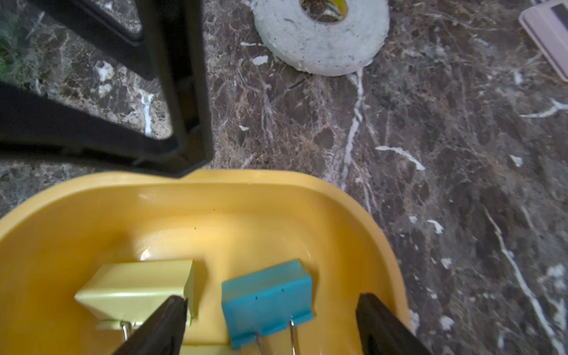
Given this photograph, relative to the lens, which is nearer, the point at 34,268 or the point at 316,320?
the point at 34,268

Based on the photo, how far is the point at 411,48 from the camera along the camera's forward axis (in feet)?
0.71

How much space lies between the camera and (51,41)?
0.515 feet

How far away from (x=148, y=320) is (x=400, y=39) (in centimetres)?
26.7

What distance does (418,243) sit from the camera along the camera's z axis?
0.17 metres

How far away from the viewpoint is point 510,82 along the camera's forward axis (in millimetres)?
229

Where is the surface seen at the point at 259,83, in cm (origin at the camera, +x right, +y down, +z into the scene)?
(-2.1, -7.1, 18.2)

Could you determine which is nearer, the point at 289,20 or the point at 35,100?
the point at 35,100

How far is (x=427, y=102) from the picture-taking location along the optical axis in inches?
8.11

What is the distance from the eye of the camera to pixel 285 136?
174 mm

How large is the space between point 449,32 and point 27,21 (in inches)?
14.19

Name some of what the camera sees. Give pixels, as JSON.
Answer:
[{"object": "storage box", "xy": [263, 182]}]

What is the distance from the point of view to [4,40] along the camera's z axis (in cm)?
15.1

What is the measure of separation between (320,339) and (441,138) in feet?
0.58

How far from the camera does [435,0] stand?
0.24 meters

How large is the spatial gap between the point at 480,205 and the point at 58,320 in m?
0.29

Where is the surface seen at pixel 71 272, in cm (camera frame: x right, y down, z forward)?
(-11.1, 4.6, 10.9)

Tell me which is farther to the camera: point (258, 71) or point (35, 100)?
point (258, 71)
